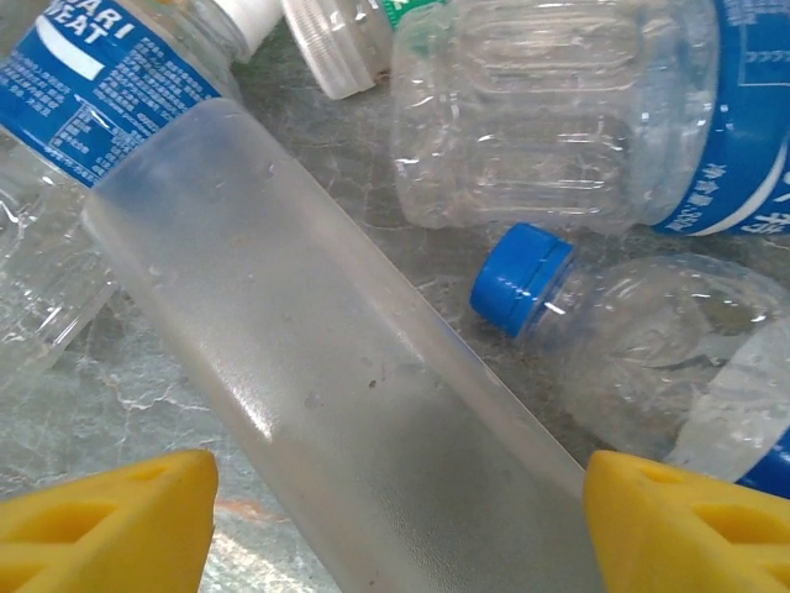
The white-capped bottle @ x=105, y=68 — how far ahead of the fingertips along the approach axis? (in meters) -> 0.085
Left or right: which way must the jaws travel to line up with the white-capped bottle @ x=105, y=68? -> left
